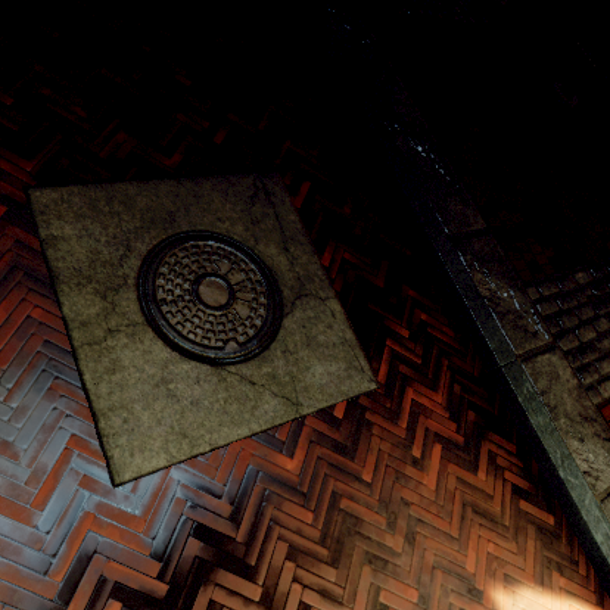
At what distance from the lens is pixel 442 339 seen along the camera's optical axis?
168 inches

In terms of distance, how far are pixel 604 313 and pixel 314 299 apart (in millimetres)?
3416

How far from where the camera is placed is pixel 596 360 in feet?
16.1

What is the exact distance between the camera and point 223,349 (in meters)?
3.18

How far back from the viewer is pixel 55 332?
8.84 feet

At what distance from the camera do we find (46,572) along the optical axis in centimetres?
215

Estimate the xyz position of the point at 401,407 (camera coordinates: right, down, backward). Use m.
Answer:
(0.72, 0.80, -3.71)

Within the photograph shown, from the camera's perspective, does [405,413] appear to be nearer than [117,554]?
No

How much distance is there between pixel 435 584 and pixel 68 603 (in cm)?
231

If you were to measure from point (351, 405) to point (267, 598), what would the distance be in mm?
1406

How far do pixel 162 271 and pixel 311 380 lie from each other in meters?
1.32

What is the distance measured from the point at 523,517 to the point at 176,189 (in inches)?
146

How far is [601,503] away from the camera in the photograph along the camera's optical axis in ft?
13.3

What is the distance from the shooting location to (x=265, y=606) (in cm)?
259

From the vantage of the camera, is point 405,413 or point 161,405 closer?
point 161,405

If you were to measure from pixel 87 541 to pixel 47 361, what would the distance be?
104 cm

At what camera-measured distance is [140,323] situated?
9.77 feet

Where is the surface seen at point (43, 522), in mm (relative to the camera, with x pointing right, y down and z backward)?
(-1363, 1132, -2238)

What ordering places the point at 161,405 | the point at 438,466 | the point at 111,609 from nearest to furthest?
the point at 111,609 < the point at 161,405 < the point at 438,466

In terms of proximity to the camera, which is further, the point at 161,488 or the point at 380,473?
the point at 380,473

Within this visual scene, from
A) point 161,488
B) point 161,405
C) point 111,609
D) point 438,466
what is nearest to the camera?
point 111,609

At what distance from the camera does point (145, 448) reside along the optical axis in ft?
8.66

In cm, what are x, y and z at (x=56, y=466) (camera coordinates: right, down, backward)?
(-136, 88, -238)
